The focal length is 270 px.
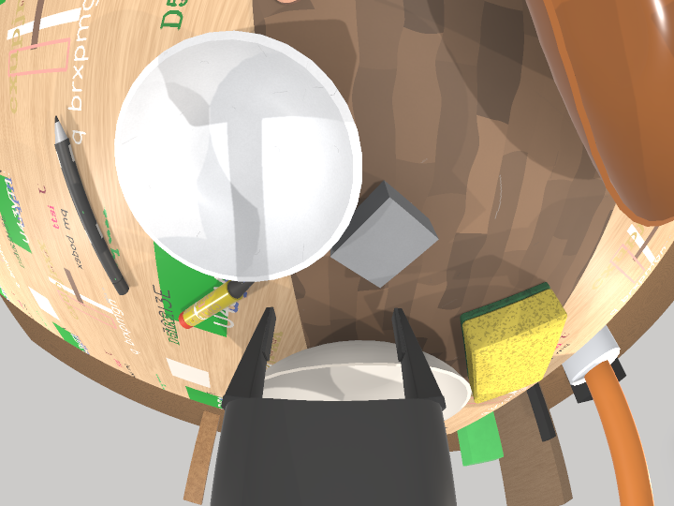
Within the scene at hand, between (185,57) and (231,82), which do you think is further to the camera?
(231,82)

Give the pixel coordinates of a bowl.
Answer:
[239, 156]

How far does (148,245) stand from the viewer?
14.6 centimetres

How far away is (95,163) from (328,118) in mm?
141

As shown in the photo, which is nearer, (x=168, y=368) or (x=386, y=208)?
(x=386, y=208)

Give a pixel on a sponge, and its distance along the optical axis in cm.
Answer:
[511, 341], 14.2 cm

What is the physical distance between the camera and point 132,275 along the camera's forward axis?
0.538 feet

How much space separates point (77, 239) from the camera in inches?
5.68

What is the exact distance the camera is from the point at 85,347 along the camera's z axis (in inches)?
10.34

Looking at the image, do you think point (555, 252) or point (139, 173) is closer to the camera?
point (139, 173)

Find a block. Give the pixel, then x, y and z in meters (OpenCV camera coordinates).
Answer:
(384, 236), at (0.020, -0.007, 0.116)

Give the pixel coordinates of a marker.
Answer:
[213,303]

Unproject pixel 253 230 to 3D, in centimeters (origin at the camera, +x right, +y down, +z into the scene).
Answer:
(-4.0, -1.1, 12.6)

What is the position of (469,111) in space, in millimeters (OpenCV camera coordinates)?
(57, -61, 97)

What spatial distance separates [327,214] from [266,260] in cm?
3.6

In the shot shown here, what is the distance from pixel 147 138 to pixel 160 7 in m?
0.063

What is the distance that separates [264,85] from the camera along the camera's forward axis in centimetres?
8.8

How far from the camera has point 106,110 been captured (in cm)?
9.3

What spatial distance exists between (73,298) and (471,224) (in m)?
0.361

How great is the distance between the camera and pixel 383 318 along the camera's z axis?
17.7 cm

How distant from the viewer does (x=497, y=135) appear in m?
0.102

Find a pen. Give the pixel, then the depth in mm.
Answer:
(86, 209), 121 mm
